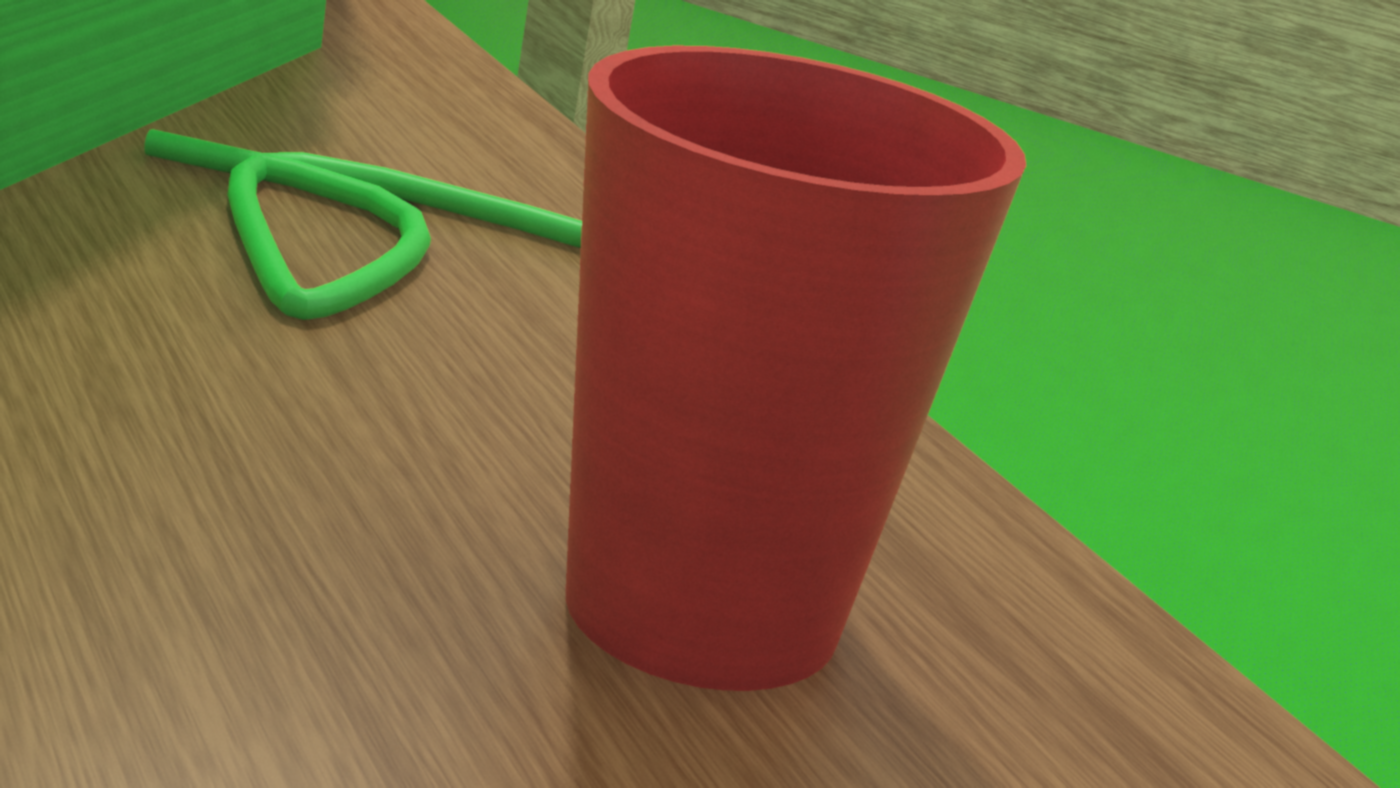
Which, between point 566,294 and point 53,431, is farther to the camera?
point 566,294

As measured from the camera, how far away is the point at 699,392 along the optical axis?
10.88 inches

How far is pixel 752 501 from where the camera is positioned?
11.17 inches

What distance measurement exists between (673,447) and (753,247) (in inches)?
1.41

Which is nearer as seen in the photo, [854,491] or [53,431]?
[854,491]

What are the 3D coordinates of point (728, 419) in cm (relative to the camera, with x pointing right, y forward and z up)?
(0.4, 27.7, -0.4)

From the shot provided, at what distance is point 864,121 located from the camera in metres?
0.315

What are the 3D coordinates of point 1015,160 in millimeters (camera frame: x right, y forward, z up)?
(47, 285, 35)

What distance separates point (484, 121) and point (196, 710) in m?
0.297

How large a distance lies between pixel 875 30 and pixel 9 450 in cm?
368.9

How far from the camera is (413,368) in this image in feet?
1.275

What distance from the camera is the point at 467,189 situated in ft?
1.546

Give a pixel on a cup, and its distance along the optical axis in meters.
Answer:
(759, 345), 0.270 meters

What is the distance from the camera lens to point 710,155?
260 millimetres

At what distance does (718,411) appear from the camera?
0.277 metres

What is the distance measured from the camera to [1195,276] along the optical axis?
304.1cm

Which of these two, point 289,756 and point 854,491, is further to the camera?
point 854,491

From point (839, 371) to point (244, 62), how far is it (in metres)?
0.312
